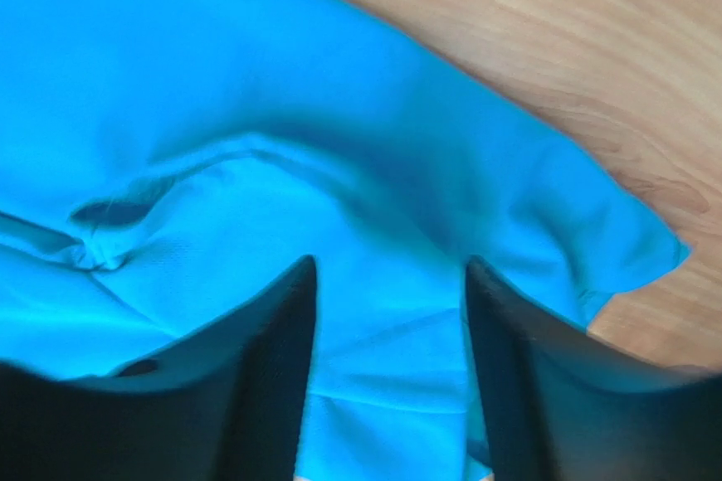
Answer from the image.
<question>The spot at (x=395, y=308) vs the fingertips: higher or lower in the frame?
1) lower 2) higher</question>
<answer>1</answer>
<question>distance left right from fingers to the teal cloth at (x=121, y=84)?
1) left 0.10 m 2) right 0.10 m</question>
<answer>1</answer>
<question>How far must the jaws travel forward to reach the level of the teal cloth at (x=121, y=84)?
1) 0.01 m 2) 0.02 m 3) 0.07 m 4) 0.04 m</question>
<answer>3</answer>
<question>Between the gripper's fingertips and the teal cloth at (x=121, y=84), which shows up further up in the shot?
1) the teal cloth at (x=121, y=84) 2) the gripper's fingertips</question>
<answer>1</answer>
